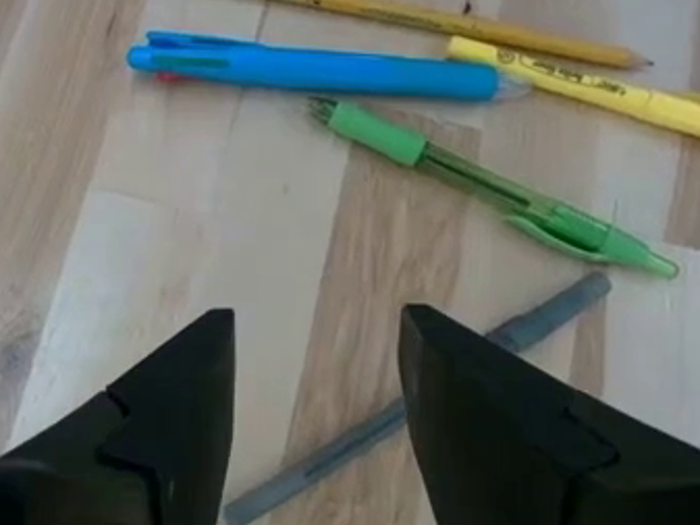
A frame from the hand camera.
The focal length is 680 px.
is the gripper left of the green pen at (549,218)? Answer: yes
The blue pen at (179,57) remains still. In the picture, must the green pen at (549,218) travel down or up to get to it? Answer: up
Keeping the blue pen at (179,57) where it is, which way must the green pen at (549,218) be moved to reach it, right or left? Answer: left
